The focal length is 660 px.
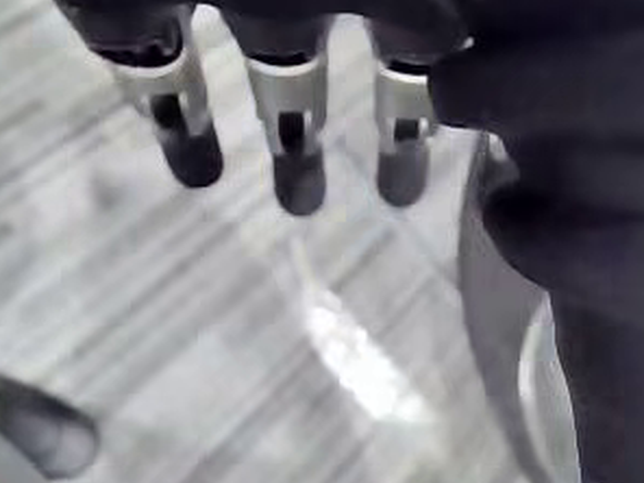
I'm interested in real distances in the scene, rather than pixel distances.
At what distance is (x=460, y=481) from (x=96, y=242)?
450 millimetres

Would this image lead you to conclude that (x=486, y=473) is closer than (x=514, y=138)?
No

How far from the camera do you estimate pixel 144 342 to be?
620mm

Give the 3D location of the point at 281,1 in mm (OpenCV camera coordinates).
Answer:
(-5, -30, 87)

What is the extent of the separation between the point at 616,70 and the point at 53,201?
2.096ft

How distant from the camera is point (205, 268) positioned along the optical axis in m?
0.66

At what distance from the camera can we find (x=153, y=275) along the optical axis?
25.19 inches

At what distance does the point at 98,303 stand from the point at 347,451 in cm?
28.1

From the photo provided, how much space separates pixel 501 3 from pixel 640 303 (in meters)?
0.03

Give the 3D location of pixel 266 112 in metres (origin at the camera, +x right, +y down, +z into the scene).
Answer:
(-0.013, -0.030, 0.162)

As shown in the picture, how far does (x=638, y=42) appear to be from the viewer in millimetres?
46

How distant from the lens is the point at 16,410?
566 millimetres

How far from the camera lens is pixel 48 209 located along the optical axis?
62.5 cm

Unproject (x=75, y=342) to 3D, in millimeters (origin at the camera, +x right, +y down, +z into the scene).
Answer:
(-218, 92, 599)

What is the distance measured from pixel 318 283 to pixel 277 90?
555mm

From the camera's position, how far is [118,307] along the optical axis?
24.46 inches

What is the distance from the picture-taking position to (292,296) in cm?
68.4

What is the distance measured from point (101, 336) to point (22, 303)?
7.0 cm

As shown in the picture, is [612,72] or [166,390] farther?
[166,390]

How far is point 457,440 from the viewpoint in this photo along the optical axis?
2.328ft
